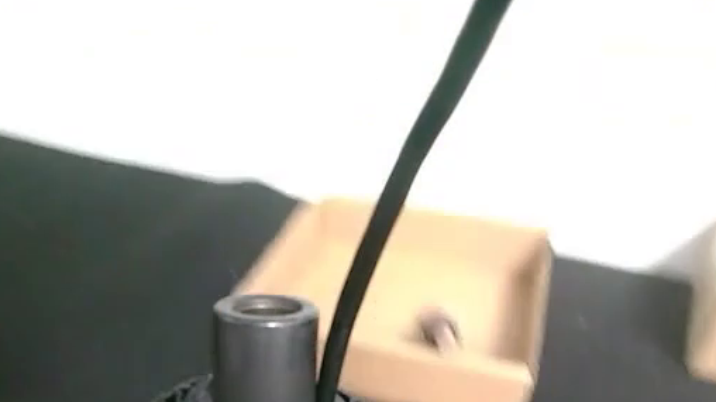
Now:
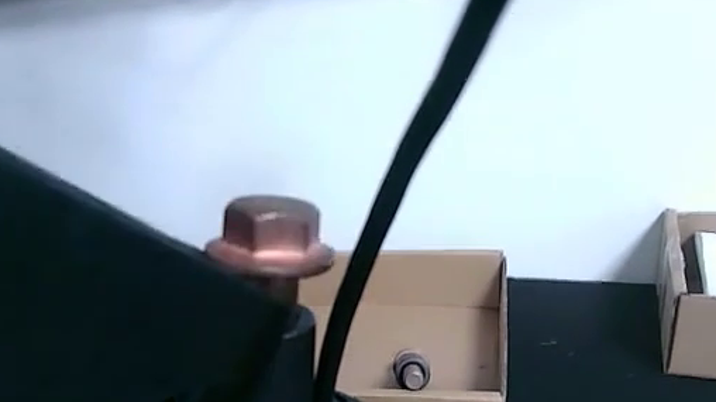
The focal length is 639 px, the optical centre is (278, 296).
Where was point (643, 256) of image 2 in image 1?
[687, 257]
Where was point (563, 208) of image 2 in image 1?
[621, 188]
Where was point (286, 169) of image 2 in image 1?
[343, 99]
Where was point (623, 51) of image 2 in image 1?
out of view
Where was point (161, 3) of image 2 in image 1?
out of view
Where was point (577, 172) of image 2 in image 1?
[644, 155]
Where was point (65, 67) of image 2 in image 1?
out of view
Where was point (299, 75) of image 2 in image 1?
[376, 0]
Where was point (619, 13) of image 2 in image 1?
out of view
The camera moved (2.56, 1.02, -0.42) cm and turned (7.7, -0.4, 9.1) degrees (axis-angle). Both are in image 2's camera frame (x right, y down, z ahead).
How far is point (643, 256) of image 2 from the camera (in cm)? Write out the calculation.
In image 1: (687, 257)
Lens distortion: small
Corrected for the turn = (687, 257) rotated by (-7.7, 0.4, -9.1) degrees = (686, 278)
Shift in x = 686 - 643 = 43 px
Pixels from centre = 686 - 278 = 408 px
Depth = (focal length · move right - pixels from centre · move ahead) / shift = (639 · 2.56 - 408 · (-0.42)) / 43 = (1635.84 - (-171.36)) / 43 = 1807.2 / 43 = 42.0 cm
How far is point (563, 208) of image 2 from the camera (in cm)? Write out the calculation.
In image 1: (621, 188)
Lens distortion: small
Corrected for the turn = (621, 188) rotated by (-7.7, 0.4, -9.1) degrees = (606, 222)
Shift in x = 606 - 563 = 43 px
Pixels from centre = 606 - 278 = 328 px
Depth = (focal length · move right - pixels from centre · move ahead) / shift = (639 · 2.56 - 328 · (-0.42)) / 43 = (1635.84 - (-137.76)) / 43 = 1773.6 / 43 = 41.2 cm
